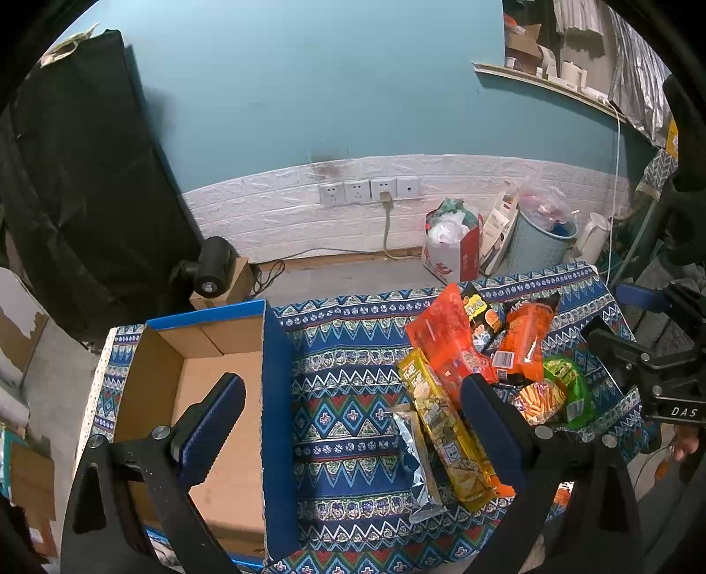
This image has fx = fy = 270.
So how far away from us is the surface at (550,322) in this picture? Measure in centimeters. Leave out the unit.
31.4
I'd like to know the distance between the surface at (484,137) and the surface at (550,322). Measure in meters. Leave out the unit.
0.667
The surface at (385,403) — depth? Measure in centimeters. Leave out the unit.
33.4
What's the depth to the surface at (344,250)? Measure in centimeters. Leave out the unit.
103.7
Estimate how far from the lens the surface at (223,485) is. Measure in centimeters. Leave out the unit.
26.9
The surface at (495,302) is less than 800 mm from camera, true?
yes
